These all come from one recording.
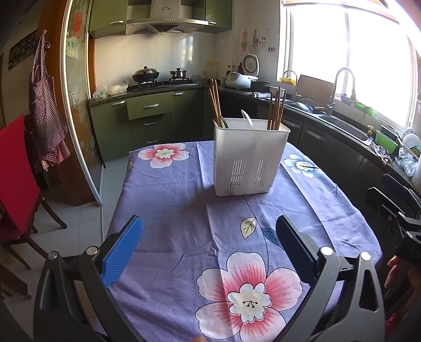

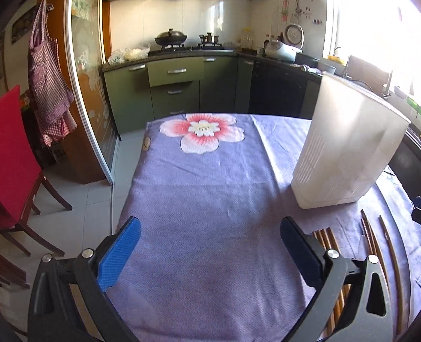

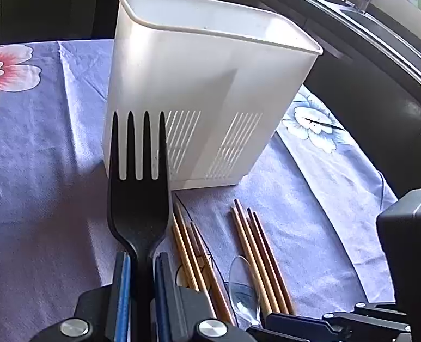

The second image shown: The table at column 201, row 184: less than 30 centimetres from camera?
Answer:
Yes.
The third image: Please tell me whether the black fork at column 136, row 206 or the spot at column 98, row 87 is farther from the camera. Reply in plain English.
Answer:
Looks like the spot at column 98, row 87.
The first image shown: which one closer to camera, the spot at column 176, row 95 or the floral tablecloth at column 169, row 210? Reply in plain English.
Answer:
The floral tablecloth at column 169, row 210 is closer to the camera.
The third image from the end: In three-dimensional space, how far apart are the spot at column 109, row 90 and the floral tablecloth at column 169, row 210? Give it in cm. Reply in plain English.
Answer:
Best guess: 174.8 centimetres.
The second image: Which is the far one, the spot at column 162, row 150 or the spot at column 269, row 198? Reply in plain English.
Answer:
The spot at column 162, row 150, by depth.
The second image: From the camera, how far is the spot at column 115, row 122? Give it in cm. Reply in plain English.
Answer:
147.6 centimetres from the camera.
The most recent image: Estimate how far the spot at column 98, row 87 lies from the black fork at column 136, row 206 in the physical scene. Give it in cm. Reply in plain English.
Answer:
It comes to 28.1 centimetres.
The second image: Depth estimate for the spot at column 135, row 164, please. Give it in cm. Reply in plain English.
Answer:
It's roughly 132.5 centimetres from the lens.
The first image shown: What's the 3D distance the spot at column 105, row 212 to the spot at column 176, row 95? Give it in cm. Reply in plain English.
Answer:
About 135.6 centimetres.
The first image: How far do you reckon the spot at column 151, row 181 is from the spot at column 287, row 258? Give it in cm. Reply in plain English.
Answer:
The distance is about 34.4 centimetres.
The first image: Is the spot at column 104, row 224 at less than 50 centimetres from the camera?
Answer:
No.
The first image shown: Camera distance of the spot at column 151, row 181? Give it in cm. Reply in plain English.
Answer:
38.7 centimetres.
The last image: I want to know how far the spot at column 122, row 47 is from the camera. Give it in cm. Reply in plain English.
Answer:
19.1 centimetres or so.
